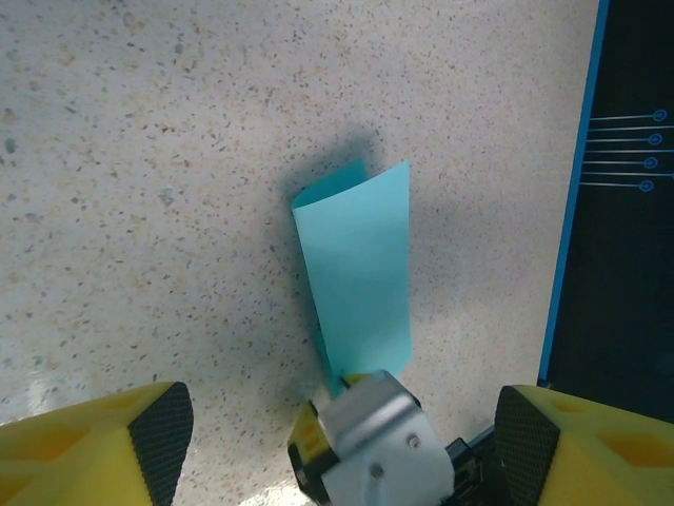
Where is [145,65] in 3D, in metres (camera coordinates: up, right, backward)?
(0.086, -0.088, -0.187)

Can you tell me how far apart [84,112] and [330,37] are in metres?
0.16

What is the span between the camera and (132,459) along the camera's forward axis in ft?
0.23

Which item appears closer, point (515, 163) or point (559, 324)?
point (515, 163)

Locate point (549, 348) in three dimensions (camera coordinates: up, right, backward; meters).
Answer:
(-0.173, 0.383, -0.735)

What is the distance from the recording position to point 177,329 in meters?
0.22

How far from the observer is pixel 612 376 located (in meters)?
0.68

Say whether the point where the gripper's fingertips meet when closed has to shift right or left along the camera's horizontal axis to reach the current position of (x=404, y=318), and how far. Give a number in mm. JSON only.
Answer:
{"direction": "right", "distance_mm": 57}

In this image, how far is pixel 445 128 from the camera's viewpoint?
0.37 m

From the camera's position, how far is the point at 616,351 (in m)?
0.68

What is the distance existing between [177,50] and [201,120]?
34mm

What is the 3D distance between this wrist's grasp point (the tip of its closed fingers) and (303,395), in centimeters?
21.5

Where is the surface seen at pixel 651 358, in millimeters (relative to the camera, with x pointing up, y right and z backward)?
(-169, 499, -644)

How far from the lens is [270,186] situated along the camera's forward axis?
247 millimetres

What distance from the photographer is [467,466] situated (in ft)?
0.73

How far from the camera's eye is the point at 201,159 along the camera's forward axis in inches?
8.41

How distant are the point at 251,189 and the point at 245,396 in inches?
5.10

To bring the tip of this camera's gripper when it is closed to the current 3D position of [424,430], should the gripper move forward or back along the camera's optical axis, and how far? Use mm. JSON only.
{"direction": "forward", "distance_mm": 90}

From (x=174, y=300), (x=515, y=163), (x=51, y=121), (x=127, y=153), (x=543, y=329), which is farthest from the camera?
(x=543, y=329)

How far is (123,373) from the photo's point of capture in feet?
0.66

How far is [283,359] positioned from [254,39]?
0.20 meters

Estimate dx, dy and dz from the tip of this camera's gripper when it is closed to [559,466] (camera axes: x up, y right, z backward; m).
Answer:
(-0.001, 0.036, 0.026)

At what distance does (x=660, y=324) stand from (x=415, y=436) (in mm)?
654

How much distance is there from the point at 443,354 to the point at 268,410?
0.759 ft

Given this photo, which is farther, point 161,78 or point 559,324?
point 559,324

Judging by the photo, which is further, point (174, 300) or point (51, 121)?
point (174, 300)

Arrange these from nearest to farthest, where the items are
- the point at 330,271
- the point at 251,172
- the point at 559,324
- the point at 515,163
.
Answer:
the point at 251,172
the point at 330,271
the point at 515,163
the point at 559,324
